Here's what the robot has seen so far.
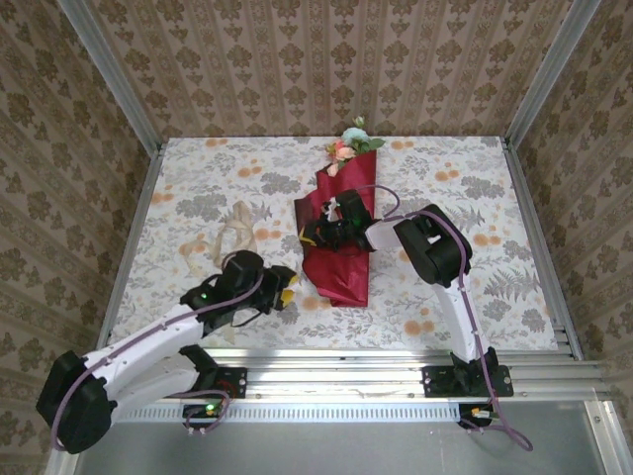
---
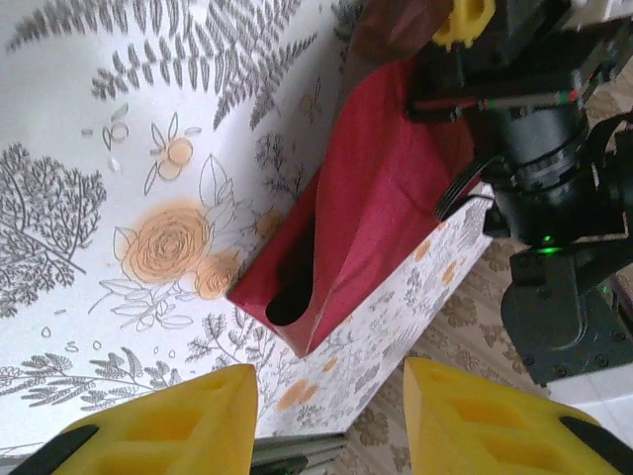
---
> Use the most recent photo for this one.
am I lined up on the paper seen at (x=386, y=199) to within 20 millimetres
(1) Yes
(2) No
(2)
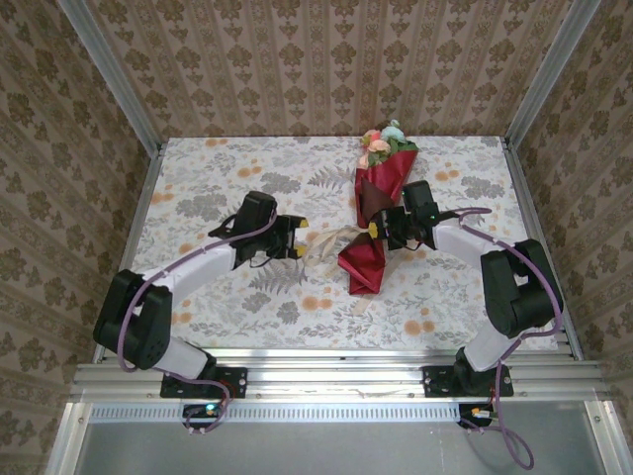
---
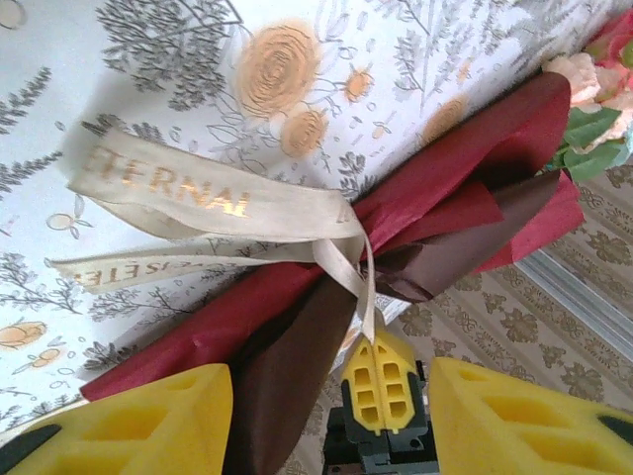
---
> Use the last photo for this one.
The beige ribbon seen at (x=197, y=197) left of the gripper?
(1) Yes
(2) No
(1)
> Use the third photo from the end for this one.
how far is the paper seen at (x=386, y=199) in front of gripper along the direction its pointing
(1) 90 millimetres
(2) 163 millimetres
(2)
